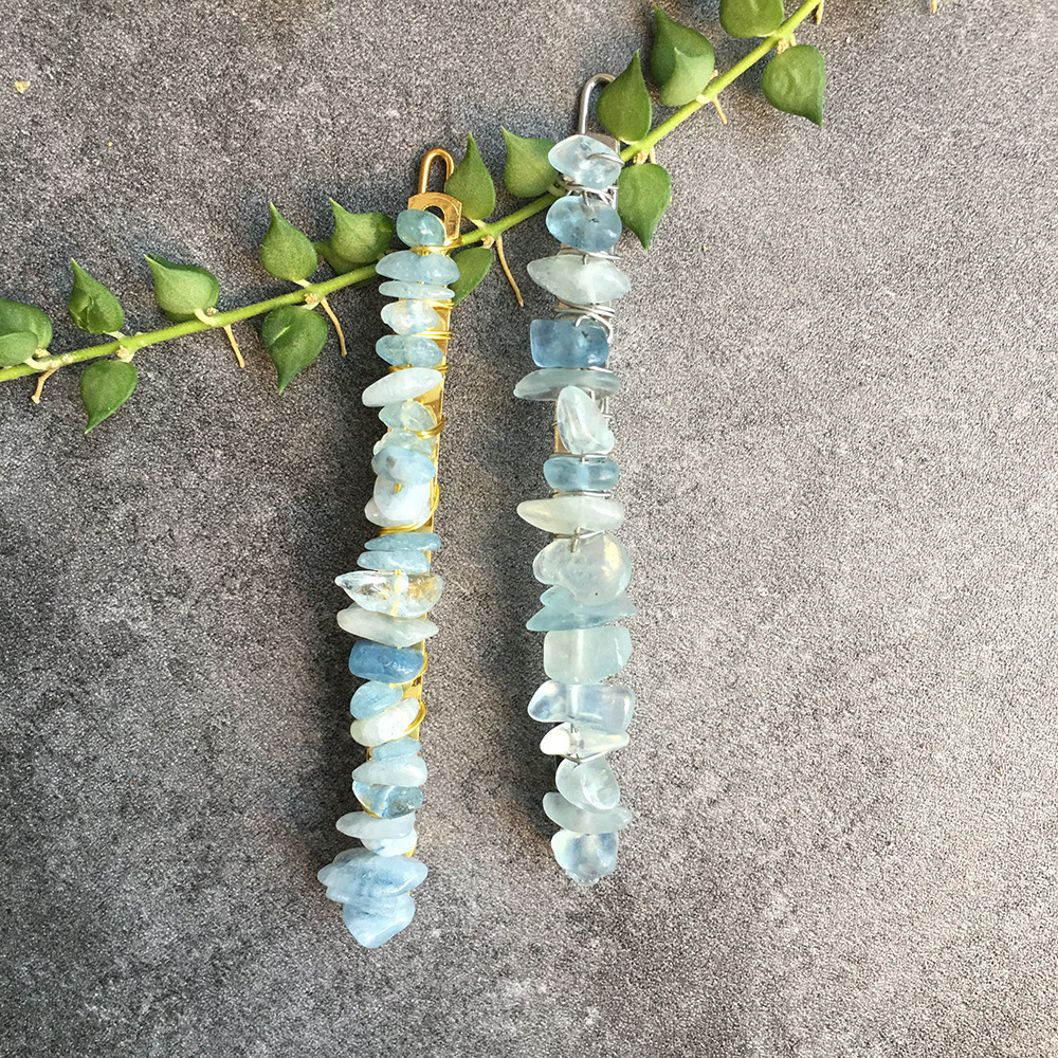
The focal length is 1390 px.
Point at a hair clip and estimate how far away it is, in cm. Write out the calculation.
Pixel: (584, 512)
Endpoints: (584, 87), (584, 880)
Span in the image = 880 - 87 = 793 px
Actual span ≈ 7.1 cm
Depth = focal length × actual span / span in the image = 1390 × 7.1 / 793 = 12.4 cm
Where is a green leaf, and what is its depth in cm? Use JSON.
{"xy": [680, 60], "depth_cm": 12.4}
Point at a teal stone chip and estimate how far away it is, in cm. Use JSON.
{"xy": [568, 343], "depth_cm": 12.3}
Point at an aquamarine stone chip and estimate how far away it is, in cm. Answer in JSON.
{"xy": [393, 591], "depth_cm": 12.2}
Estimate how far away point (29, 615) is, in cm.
12.4
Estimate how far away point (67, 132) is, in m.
0.124
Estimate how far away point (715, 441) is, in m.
0.132
